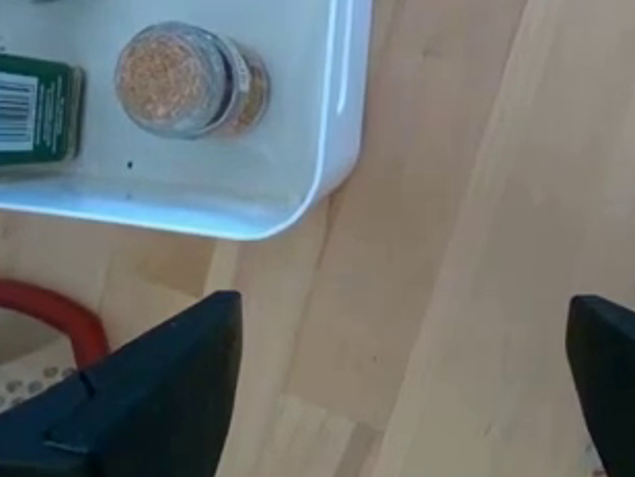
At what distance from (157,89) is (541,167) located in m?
0.144

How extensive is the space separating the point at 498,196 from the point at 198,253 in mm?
130

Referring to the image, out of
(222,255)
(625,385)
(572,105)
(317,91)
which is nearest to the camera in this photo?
(625,385)

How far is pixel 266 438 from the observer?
0.295m

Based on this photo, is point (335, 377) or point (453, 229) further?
point (335, 377)

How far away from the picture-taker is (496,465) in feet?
0.881

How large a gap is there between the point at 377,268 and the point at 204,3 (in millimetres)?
133

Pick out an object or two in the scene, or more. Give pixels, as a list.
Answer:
- white tub (325, 56)

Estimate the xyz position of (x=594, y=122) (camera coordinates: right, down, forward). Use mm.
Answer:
(104, -44, 244)

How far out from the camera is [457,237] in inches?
10.34

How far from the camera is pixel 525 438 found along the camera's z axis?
0.264 metres

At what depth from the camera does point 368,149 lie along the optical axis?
0.269 metres

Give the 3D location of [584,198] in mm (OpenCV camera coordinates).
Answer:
(101, -15, 248)

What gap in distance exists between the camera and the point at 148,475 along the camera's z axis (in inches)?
2.87

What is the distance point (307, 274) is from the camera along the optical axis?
0.281m

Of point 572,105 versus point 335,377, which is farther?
point 335,377

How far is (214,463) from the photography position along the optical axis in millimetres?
96

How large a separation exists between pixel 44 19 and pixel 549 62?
218 millimetres
